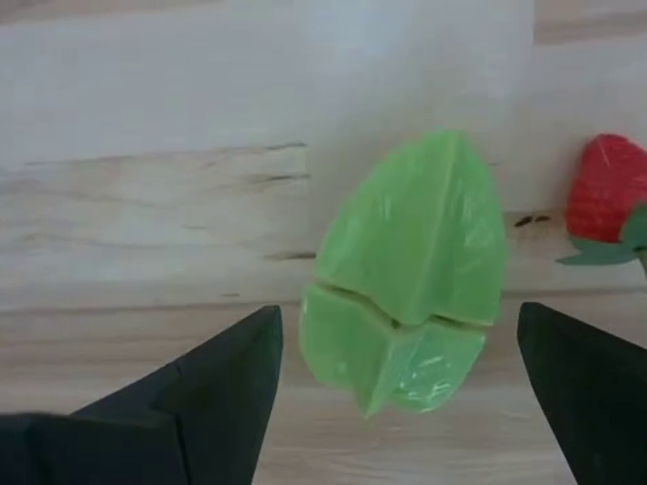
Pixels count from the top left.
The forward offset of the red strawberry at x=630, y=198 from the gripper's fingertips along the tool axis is 1.0 cm.
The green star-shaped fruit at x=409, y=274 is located 1.4 cm from the end effector's fingertips.
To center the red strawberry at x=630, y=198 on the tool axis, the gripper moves 5.7 cm to the right and 2.8 cm up.
